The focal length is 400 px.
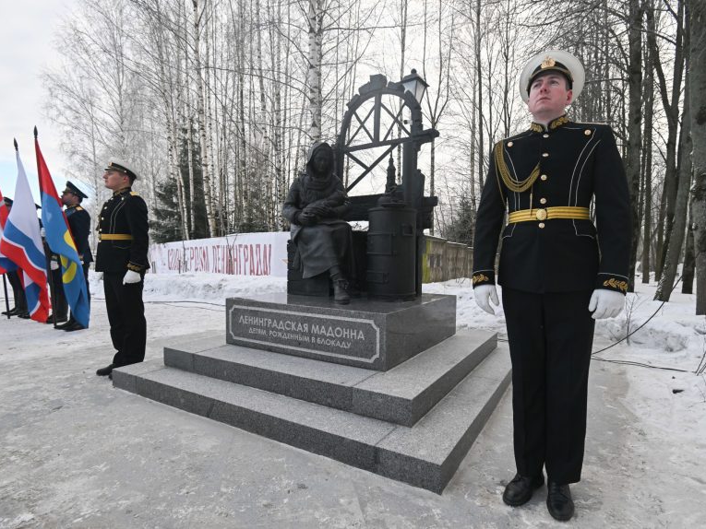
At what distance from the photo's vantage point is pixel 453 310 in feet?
14.6

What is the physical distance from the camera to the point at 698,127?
5806 mm

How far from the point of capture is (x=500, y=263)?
2.08 m

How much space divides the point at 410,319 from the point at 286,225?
12226 millimetres

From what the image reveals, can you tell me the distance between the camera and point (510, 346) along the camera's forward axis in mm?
2130

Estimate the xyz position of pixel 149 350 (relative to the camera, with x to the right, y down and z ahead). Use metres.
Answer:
(-2.59, 1.10, 5.21)

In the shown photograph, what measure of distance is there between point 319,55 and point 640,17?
19.5 feet

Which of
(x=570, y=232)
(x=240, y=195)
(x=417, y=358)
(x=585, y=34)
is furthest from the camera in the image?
(x=240, y=195)

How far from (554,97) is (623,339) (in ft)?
15.7

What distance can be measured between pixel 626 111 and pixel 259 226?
46.1 ft

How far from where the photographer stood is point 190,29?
15955 millimetres

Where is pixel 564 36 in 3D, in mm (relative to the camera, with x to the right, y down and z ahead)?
(3429, -3701, 6396)

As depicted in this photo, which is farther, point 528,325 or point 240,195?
point 240,195

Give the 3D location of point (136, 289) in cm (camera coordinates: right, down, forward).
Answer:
(-217, 26, 409)

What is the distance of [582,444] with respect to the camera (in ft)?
6.35

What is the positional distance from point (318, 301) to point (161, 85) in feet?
51.0

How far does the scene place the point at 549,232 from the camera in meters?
1.88

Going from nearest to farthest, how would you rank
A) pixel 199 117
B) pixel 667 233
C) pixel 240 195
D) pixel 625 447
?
pixel 625 447 < pixel 667 233 < pixel 199 117 < pixel 240 195

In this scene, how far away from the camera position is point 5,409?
3.31 m

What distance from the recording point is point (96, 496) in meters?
2.11

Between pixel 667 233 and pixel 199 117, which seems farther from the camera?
pixel 199 117

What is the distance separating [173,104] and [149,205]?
10302 millimetres
